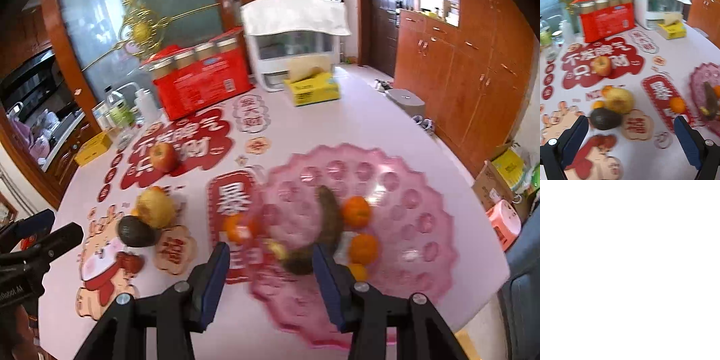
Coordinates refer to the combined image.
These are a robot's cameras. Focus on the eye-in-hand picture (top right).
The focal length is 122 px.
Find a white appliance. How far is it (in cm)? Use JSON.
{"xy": [660, 6], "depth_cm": 51.7}
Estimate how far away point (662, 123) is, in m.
0.304
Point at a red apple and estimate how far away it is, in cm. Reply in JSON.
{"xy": [602, 65], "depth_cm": 37.4}
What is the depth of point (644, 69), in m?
0.426
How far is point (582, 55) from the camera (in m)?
0.485
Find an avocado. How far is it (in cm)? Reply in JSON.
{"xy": [605, 119], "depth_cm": 26.8}
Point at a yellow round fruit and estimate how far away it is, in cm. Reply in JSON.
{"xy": [619, 101], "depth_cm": 28.0}
